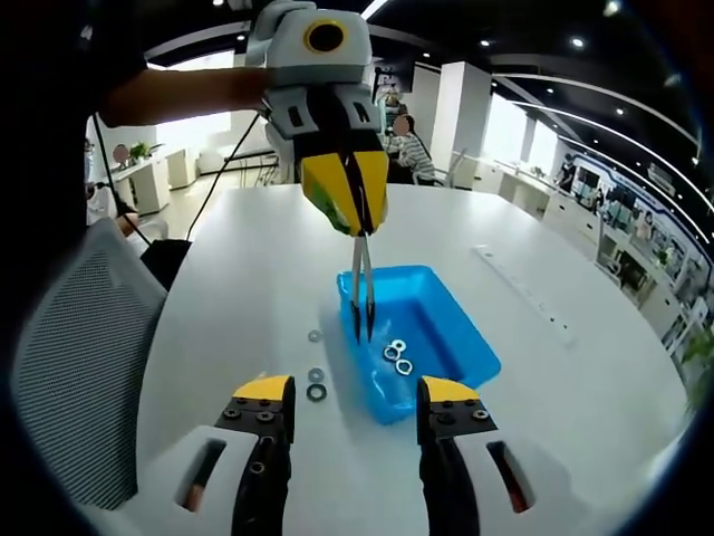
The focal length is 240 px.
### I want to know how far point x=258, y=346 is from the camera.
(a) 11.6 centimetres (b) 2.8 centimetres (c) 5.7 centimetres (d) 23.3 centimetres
(d)

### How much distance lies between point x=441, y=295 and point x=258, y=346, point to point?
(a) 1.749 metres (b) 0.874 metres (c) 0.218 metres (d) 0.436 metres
(c)

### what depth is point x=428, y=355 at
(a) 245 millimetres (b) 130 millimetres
(a)

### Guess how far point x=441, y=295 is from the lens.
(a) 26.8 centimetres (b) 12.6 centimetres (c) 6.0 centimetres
(a)

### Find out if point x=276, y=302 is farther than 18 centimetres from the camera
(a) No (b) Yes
(b)

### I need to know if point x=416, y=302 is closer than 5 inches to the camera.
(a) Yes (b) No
(b)

